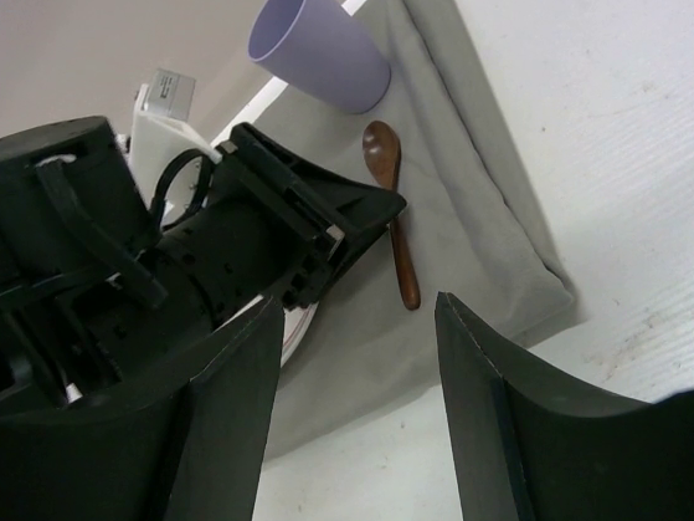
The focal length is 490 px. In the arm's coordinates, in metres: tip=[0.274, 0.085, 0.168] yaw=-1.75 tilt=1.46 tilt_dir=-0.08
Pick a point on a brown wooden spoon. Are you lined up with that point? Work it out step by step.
Brown wooden spoon: pixel (380, 139)
Going straight down, the gripper lands at: (569, 390)
Gap right in the picture ~ -0.090 m
Gap up in the picture ~ 0.199 m
Picture right, in the arm's axes = (cos(yaw), sin(yaw)) = (cos(-1.75), sin(-1.75)) = (-0.178, -0.984)
Picture up, in the arm's axes = (-sin(yaw), cos(yaw)) = (0.984, -0.178)
Move = gap right * picture right + gap up * picture up = -0.090 * (-0.178, -0.984) + 0.199 * (0.984, -0.178) = (0.212, 0.053) m
Goal = tip + move = (0.274, 0.085) + (0.212, 0.053) = (0.486, 0.138) m
Distance to move = sqrt(0.212**2 + 0.053**2) = 0.219 m
Lined up (within 0.02 m)? 0.219 >= 0.02, so no
